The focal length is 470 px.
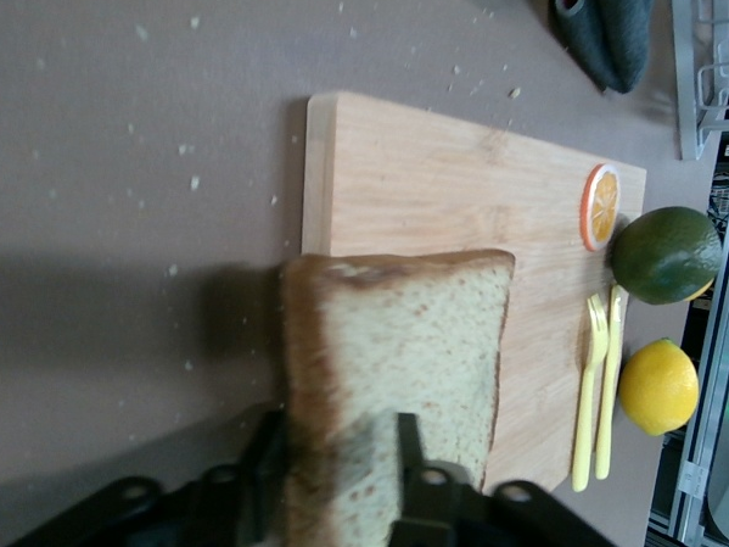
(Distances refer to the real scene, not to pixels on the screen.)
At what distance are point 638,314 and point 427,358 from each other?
15.61 inches

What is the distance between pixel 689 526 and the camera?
1.145 m

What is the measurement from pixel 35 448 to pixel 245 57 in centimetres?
12.5

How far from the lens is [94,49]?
0.119 m

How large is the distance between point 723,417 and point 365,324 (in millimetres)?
1321

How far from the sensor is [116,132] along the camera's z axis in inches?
4.95

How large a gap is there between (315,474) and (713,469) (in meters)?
1.357

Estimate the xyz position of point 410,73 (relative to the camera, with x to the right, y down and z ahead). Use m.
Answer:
(0.020, -0.084, 0.196)

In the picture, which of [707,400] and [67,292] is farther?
[707,400]

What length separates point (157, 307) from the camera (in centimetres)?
14.0

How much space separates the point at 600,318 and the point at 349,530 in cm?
25.2

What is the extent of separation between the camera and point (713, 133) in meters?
0.564

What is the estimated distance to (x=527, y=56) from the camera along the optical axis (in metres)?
0.255

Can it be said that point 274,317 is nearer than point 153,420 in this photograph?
No

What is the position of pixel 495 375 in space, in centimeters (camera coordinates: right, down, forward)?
(5.7, 4.4, 20.3)

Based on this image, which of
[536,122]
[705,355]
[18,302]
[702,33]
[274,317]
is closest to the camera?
[18,302]

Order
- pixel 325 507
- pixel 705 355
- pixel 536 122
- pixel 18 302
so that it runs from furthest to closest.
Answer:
pixel 705 355 → pixel 536 122 → pixel 325 507 → pixel 18 302

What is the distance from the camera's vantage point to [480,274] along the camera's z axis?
0.582 ft

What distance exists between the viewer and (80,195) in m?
0.122

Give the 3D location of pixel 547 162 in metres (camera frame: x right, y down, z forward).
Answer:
(0.101, -0.061, 0.256)

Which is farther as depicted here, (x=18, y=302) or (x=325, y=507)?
(x=325, y=507)

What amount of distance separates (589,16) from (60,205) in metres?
0.278

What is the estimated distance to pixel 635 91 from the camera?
0.370 m
